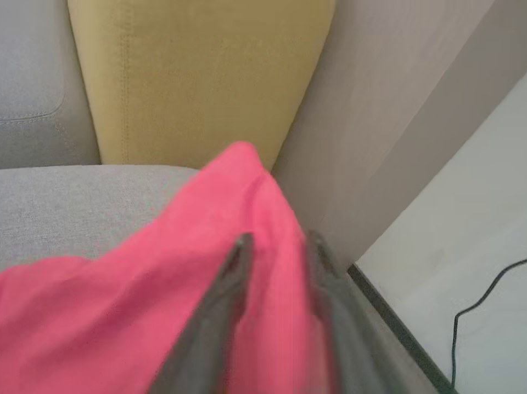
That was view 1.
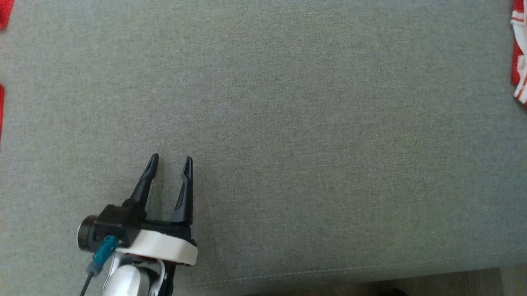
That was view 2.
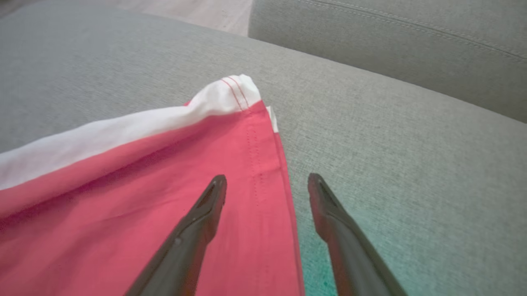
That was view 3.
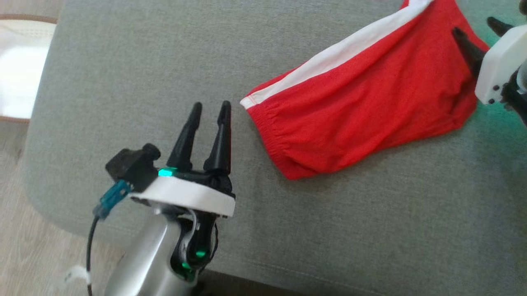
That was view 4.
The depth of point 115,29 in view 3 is 246 millimeters.
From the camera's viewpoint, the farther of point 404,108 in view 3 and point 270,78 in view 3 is point 270,78 in view 3.
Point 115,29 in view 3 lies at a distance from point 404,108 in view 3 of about 333 millimeters.
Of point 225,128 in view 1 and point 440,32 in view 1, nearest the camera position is point 440,32 in view 1.
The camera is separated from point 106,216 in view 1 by 242 millimeters.
